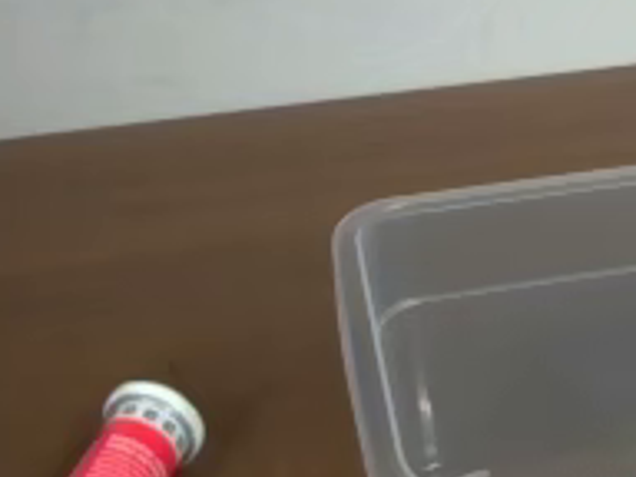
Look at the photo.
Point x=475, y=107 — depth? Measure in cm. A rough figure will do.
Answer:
61
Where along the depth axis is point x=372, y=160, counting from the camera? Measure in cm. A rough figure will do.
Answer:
56
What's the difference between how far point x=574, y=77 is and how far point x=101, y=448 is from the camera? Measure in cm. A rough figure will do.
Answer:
29
